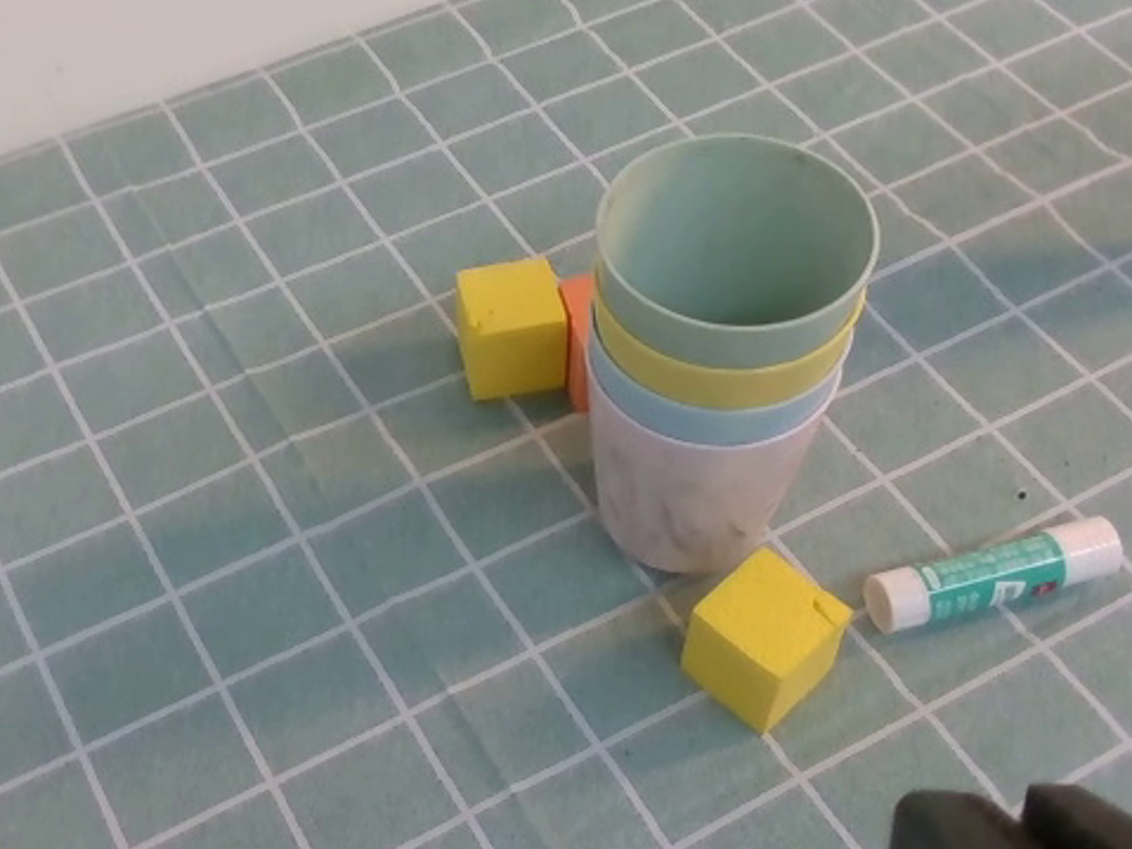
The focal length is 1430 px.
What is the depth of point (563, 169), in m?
0.607
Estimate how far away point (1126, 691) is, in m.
0.456
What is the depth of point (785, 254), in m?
0.417
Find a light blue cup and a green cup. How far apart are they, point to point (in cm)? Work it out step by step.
Light blue cup: at (684, 422), depth ≈ 40.0 cm
Green cup: at (738, 242), depth ≈ 42.1 cm
Difference in the image plane ≈ 5.7 cm
Depth difference = 42.1 − 40.0 = 2.1 cm
Straight-line distance = √(difference in the image plane² + depth difference²) = √(5.7² + 2.1²) = 6.1 cm
